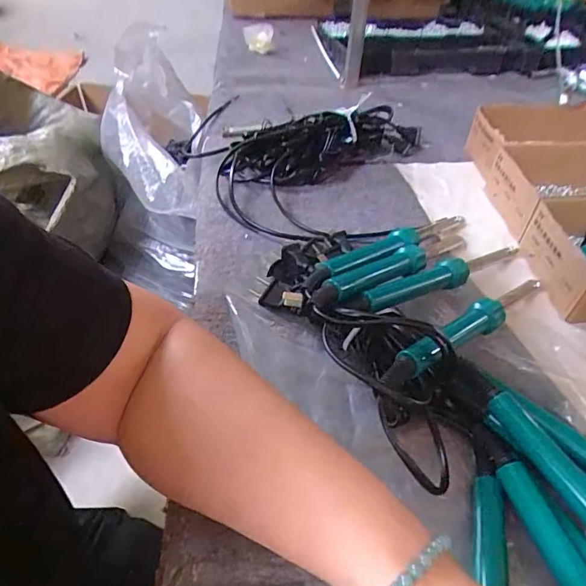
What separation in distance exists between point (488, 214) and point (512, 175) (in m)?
0.053

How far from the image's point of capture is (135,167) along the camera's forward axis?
564mm

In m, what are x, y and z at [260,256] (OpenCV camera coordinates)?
(-0.031, -0.035, 0.441)

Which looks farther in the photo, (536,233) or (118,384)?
(536,233)

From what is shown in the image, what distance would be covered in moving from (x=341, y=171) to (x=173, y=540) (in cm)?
41.7

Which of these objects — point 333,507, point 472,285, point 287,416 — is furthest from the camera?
point 472,285

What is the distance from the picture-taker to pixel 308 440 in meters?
0.237

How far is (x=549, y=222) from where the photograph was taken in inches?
16.00

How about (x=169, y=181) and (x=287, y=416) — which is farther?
(x=169, y=181)

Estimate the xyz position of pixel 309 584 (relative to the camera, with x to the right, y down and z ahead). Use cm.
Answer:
(0.9, 15.4, 24.4)

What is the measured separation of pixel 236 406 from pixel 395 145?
450 millimetres

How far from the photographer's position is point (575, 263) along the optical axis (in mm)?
377

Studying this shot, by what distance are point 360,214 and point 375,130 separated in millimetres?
130

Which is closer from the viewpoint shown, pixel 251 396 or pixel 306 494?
pixel 306 494

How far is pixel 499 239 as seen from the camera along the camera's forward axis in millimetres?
474

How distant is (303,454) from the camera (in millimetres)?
231

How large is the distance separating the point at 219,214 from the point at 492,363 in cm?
30.8

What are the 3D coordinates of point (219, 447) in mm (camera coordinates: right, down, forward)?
(-37, 78, 233)

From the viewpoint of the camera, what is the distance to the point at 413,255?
1.233 ft

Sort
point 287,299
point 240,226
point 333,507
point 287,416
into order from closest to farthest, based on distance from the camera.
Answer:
point 333,507
point 287,416
point 287,299
point 240,226

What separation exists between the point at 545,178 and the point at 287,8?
0.771 meters

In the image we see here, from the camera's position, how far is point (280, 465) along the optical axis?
0.227 meters

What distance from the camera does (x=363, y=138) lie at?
1.867ft
